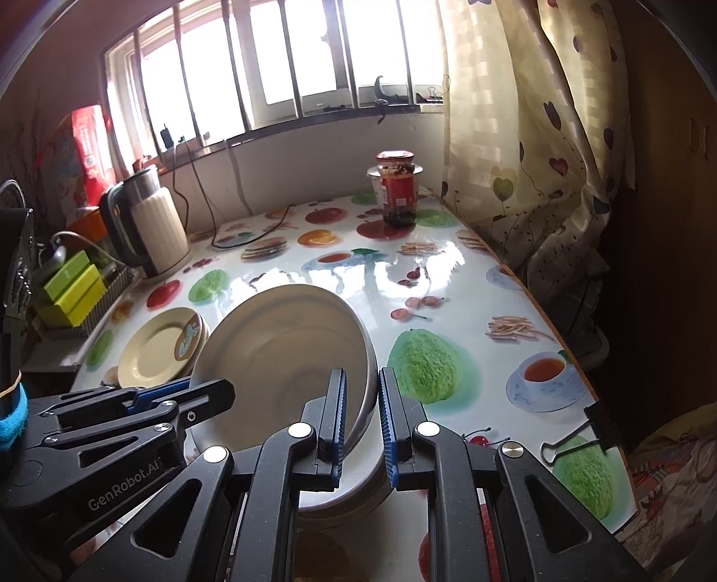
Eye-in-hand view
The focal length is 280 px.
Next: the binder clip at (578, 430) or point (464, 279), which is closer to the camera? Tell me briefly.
The binder clip at (578, 430), I think.
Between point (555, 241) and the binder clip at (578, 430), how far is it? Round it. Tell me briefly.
Close to 0.43 meters.
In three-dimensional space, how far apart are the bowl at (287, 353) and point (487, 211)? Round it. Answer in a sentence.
That's roughly 0.55 meters.
